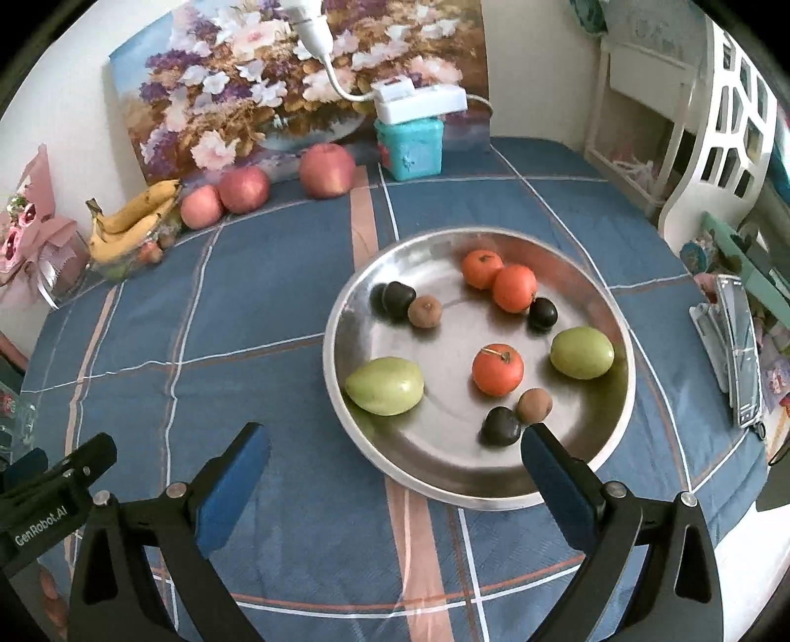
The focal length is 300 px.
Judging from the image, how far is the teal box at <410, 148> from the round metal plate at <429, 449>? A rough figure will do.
Straight line: 341 mm.
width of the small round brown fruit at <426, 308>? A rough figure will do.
roughly 26 mm
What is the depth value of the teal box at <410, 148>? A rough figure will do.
I'd say 327 mm.
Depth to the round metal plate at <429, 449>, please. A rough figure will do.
It's roughly 189 mm from the lens.
